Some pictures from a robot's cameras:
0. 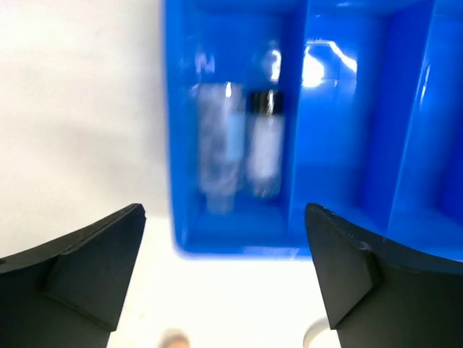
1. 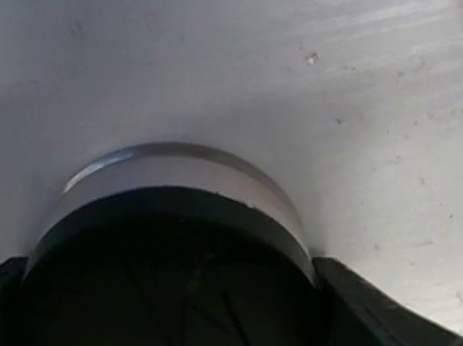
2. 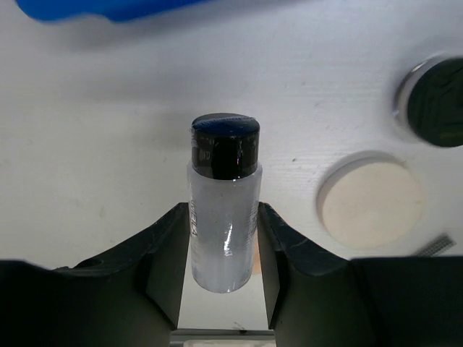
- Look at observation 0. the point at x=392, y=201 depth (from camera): 22cm
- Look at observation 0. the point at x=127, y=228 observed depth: 13cm
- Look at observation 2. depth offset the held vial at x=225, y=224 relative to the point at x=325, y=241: -15cm
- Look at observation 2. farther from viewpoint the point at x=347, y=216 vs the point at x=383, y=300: the point at x=347, y=216
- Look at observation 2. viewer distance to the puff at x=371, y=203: 25cm
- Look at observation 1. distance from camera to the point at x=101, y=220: 11cm
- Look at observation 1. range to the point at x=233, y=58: 12cm
